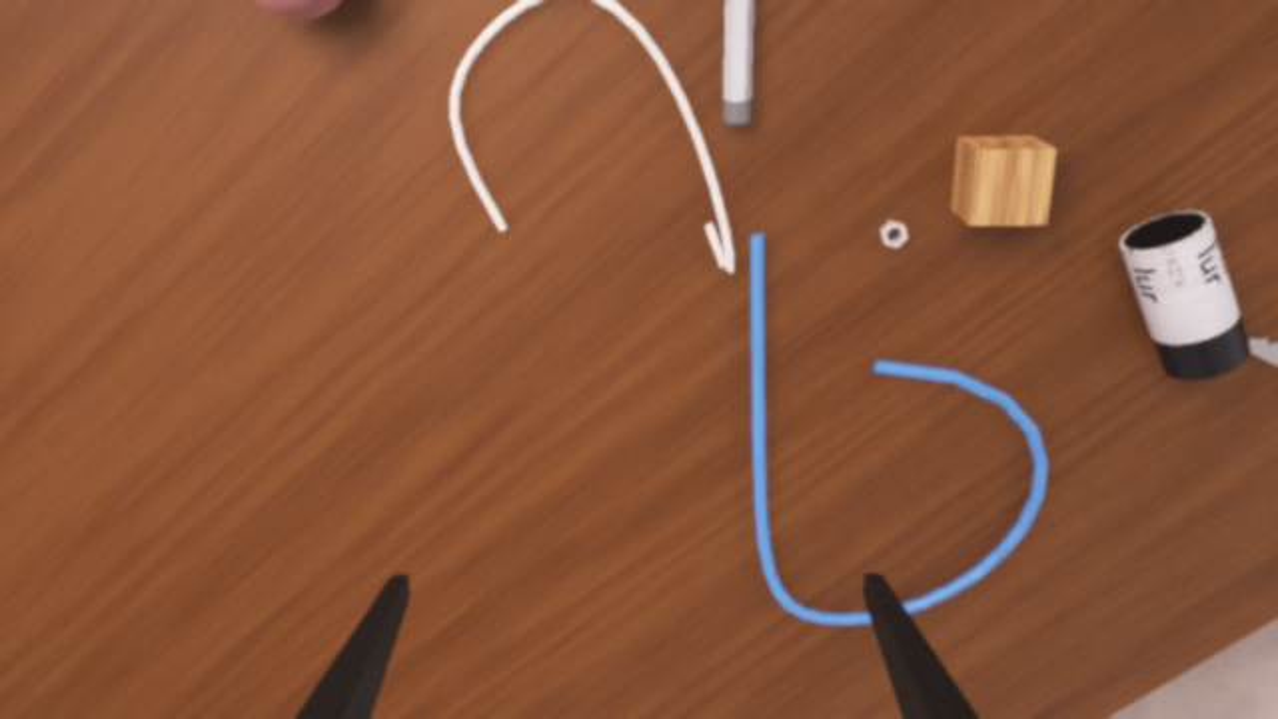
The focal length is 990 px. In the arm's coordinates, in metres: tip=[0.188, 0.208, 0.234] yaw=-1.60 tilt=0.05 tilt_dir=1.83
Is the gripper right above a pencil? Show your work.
Pencil: at (737, 60)
Where the gripper would land: (669, 198)
Error right in the picture ~ 0.026 m
Error up in the picture ~ 0.056 m
Picture right, in the arm's axes = (cos(yaw), sin(yaw)) = (cos(-1.60), sin(-1.60)) = (-0.029, -1.000)
Picture up, in the arm's axes = (-sin(yaw), cos(yaw)) = (1.000, -0.029)
Move = error right * picture right + error up * picture up = 0.026 * (-0.029, -1.000) + 0.056 * (1.000, -0.029) = (0.055, -0.028) m
New position = tip + move = (0.188, 0.208) + (0.055, -0.028) = (0.243, 0.180) m
Length of the move = sqrt(0.055**2 + (-0.028)**2) = 0.062 m
Lined up (within 0.02 m)? 0.062 >= 0.02, so no
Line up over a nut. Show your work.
Nut: at (897, 240)
Where the gripper would land: (669, 198)
Error right in the picture ~ 0.096 m
Error up in the picture ~ -0.016 m
Picture right, in the arm's axes = (cos(yaw), sin(yaw)) = (cos(-1.60), sin(-1.60)) = (-0.029, -1.000)
Picture up, in the arm's axes = (-sin(yaw), cos(yaw)) = (1.000, -0.029)
Move = error right * picture right + error up * picture up = 0.096 * (-0.029, -1.000) + (-0.016) * (1.000, -0.029) = (-0.019, -0.096) m
New position = tip + move = (0.188, 0.208) + (-0.019, -0.096) = (0.169, 0.112) m
Length of the move = sqrt((-0.019)**2 + (-0.096)**2) = 0.098 m
Lined up before the move (within 0.02 m)? 0.098 >= 0.02, so no
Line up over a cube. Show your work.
Cube: at (1003, 180)
Where the gripper would land: (669, 198)
Error right in the picture ~ 0.128 m
Error up in the picture ~ 0.014 m
Picture right, in the arm's axes = (cos(yaw), sin(yaw)) = (cos(-1.60), sin(-1.60)) = (-0.029, -1.000)
Picture up, in the arm's axes = (-sin(yaw), cos(yaw)) = (1.000, -0.029)
Move = error right * picture right + error up * picture up = 0.128 * (-0.029, -1.000) + 0.014 * (1.000, -0.029) = (0.010, -0.128) m
New position = tip + move = (0.188, 0.208) + (0.010, -0.128) = (0.198, 0.080) m
Length of the move = sqrt(0.010**2 + (-0.128)**2) = 0.128 m
Lined up before the move (within 0.02 m)? 0.128 >= 0.02, so no
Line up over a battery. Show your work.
Battery: at (1185, 296)
Where the gripper would land: (669, 198)
Error right in the picture ~ 0.202 m
Error up in the picture ~ -0.030 m
Picture right, in the arm's axes = (cos(yaw), sin(yaw)) = (cos(-1.60), sin(-1.60)) = (-0.029, -1.000)
Picture up, in the arm's axes = (-sin(yaw), cos(yaw)) = (1.000, -0.029)
Move = error right * picture right + error up * picture up = 0.202 * (-0.029, -1.000) + (-0.030) * (1.000, -0.029) = (-0.036, -0.201) m
New position = tip + move = (0.188, 0.208) + (-0.036, -0.201) = (0.152, 0.007) m
Length of the move = sqrt((-0.036)**2 + (-0.201)**2) = 0.204 m
Lined up before the move (within 0.02 m)? 0.204 >= 0.02, so no
